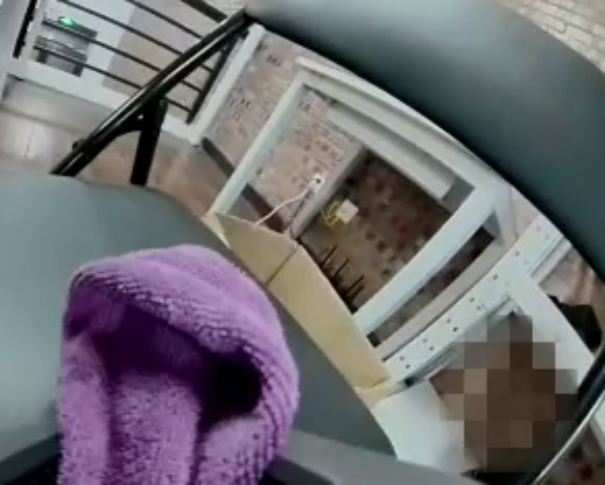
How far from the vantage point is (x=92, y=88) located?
1.744 m

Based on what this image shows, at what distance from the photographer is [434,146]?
81.5 cm

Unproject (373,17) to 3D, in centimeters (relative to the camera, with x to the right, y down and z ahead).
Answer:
(8.2, -20.4, 28.1)

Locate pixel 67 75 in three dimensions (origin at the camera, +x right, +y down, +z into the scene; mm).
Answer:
(-1461, -1210, 1577)

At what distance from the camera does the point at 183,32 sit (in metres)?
1.982

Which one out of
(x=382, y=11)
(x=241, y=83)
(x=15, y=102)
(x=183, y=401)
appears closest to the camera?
(x=183, y=401)

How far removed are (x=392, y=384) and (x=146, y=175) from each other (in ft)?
1.993

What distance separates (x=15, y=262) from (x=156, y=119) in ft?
0.748

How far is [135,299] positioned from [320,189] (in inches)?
63.35

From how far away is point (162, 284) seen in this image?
66 millimetres

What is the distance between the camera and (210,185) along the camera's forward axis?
5.881 feet

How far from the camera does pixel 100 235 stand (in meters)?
0.192

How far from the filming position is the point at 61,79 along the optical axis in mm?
1550

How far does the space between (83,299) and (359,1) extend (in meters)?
0.351

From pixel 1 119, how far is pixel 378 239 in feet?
5.687

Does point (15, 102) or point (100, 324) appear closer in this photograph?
point (100, 324)

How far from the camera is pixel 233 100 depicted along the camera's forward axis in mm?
2345

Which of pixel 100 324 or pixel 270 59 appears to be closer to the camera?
pixel 100 324

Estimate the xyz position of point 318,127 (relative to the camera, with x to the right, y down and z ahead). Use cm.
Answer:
(11.1, -63.6, 181.0)

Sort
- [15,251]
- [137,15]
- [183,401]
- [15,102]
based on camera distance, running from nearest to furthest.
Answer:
[183,401] < [15,251] < [15,102] < [137,15]

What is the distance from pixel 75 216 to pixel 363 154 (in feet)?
4.937

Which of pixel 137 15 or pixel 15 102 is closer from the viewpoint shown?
pixel 15 102

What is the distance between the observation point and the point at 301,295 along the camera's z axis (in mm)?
817
